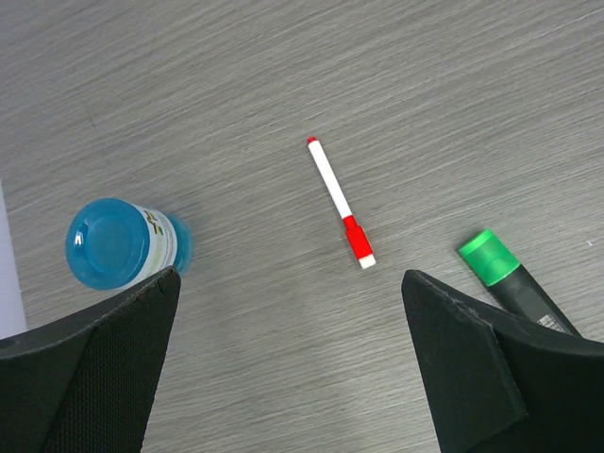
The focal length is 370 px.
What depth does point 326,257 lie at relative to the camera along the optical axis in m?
0.292

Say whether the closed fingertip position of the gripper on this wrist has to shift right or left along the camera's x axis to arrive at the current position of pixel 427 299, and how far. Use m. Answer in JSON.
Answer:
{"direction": "right", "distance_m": 0.045}

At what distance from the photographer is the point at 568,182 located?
26.1cm

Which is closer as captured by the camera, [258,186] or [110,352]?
[110,352]

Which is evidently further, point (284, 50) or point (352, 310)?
point (284, 50)

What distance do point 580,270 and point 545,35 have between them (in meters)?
0.176

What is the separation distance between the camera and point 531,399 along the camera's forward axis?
0.231ft

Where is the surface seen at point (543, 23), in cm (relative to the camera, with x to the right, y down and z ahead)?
(18.1, -15.5, 27.6)

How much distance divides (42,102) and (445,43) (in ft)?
1.251

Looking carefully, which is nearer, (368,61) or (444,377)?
(444,377)

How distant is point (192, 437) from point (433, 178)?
282mm

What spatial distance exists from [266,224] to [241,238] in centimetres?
2.5

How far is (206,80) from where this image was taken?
33.1 cm

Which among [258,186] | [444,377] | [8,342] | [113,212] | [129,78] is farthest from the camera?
[129,78]

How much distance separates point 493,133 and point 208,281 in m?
0.253

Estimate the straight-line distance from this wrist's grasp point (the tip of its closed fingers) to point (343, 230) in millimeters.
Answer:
147

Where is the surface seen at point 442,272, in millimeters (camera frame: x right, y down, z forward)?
(103, 32, 273)

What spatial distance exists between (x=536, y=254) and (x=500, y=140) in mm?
87

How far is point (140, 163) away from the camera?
1.103ft

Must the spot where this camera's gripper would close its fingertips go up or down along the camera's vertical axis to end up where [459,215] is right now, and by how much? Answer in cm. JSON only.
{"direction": "up", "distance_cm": 2.8}

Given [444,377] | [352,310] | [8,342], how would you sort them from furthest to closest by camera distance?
[352,310] → [444,377] → [8,342]

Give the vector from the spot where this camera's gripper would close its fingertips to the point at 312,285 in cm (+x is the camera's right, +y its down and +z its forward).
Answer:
(1.1, 2.6, 14.3)

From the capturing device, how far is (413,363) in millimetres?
271

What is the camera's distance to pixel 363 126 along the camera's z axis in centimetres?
29.7

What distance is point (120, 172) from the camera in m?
0.340

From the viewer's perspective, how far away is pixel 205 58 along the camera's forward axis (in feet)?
1.095

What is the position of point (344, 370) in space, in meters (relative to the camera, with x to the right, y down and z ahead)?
(0.032, 0.107, 0.280)
